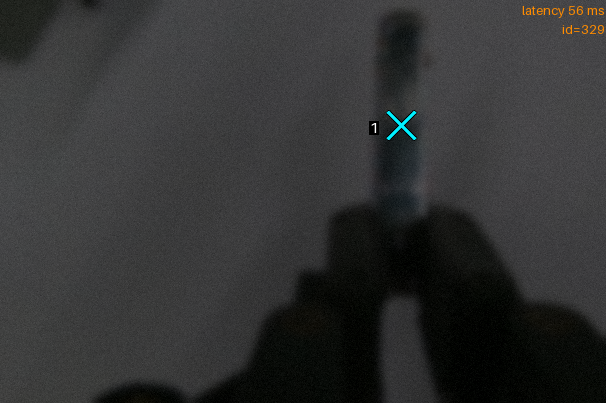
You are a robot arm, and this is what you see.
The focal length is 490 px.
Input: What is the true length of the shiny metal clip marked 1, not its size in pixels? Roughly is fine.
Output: Probably 4 centimeters.
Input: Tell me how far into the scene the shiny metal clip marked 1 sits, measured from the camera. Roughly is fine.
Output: Somewhere near 9 centimeters.
